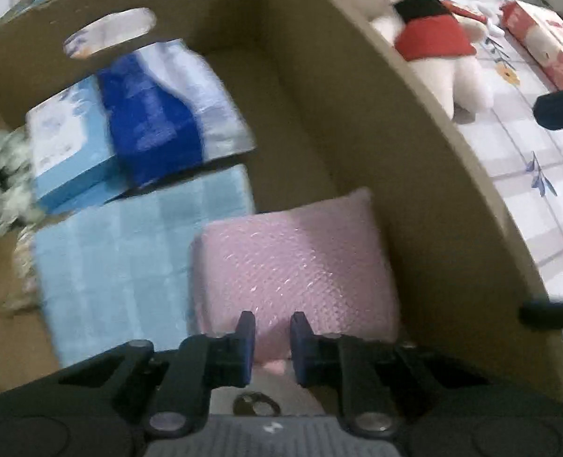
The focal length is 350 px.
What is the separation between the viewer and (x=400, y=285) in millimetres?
205

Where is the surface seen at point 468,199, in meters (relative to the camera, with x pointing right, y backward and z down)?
(0.077, -0.131, -0.012)

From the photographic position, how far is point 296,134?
261mm

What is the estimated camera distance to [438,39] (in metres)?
0.224

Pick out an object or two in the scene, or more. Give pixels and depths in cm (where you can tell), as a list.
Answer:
- cardboard box [409, 114]: 15.2 cm
- pink pillow [296, 265]

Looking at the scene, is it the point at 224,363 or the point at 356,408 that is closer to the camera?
the point at 356,408

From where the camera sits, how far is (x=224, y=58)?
0.292 m

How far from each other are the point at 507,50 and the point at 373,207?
35.9 centimetres

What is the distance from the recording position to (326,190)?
0.797 ft

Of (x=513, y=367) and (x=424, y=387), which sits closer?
(x=424, y=387)

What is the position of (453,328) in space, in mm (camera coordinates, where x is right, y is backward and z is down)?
(90, -162, 51)

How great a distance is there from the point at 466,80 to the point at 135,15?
290mm

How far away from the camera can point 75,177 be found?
22.2 centimetres

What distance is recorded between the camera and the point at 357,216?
193 mm

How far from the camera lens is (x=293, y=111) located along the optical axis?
270 mm

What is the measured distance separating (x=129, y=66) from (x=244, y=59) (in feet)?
0.344

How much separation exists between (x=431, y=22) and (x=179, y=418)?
291 millimetres

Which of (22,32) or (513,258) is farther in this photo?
(22,32)
